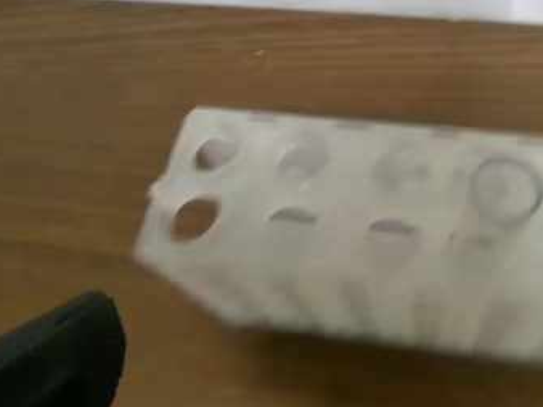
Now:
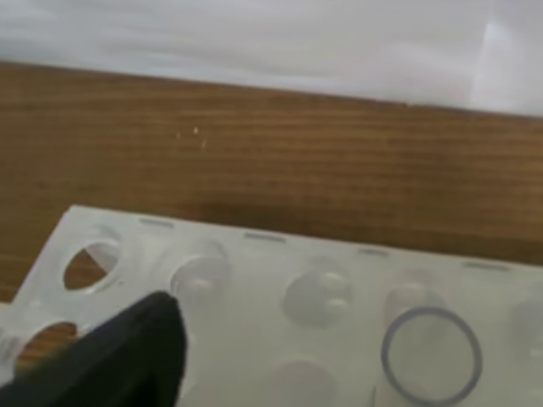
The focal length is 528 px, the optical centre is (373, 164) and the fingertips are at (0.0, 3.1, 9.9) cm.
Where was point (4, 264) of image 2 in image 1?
[111, 174]
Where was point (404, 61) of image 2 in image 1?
out of view
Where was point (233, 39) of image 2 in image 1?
out of view
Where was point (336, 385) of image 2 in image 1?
[422, 233]
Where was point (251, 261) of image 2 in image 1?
[342, 145]
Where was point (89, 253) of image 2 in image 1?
[209, 146]
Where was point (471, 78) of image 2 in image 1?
out of view
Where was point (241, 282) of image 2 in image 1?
[337, 161]
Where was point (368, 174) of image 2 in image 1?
[419, 86]
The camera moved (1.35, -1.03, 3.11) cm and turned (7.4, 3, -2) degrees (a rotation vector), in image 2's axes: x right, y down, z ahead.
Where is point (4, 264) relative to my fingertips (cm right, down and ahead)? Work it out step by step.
Match in image 1: (111, 174)
Lens distortion: small
With the camera's turn undone = (111, 174) rotated by (-7.4, -3, 2) degrees = (71, 234)
Shift in x = 71 - 4 = 67 px
Pixels from centre = 71 - 373 = -302 px
Depth = (focal length * move right - pixels from centre * move ahead) / shift = (528 * 1.35 - (-302) * 3.11) / 67 = (712.8 - (-939.22)) / 67 = 1652.02 / 67 = 24.7 cm
Right of the camera: about -17.5 cm
Down from the camera: about 4.7 cm
From the fingertips = (right, down, depth) - fingertips = (-17.5, 4.7, 24.7) - (0.0, 3.1, 9.9) = (-17.5, 1.6, 14.8) cm
Would closing now pinch that exact spot? no
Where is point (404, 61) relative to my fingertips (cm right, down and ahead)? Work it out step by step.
Match in image 1: out of view, so can't triangulate
Depth: about 27.5 cm
Right of the camera = (x - centre x) * depth / focal length = (404 - 373) * 27.5 / 528 = 1.6 cm
Down from the camera = (y - centre y) * depth / focal length = (61 - 164) * 27.5 / 528 = -5.4 cm
From the fingertips = (right, down, depth) - fingertips = (1.6, -5.4, 27.5) - (0.0, 3.1, 9.9) = (1.6, -8.5, 17.6) cm
Would closing now pinch that exact spot? no
